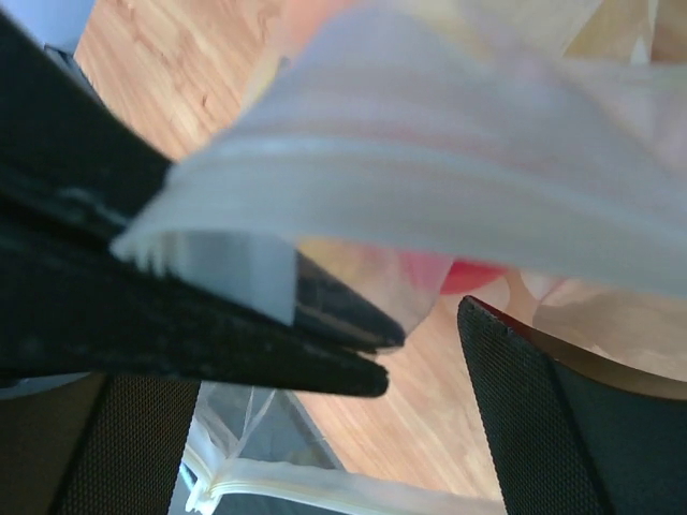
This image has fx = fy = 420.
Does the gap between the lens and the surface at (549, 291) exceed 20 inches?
no
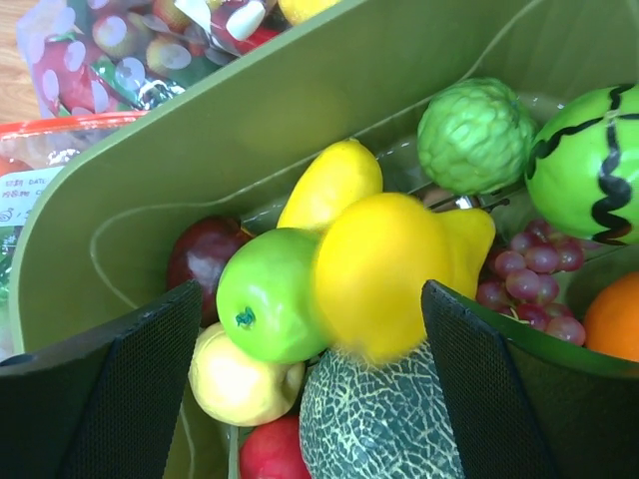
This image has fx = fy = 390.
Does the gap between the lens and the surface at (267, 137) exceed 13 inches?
no
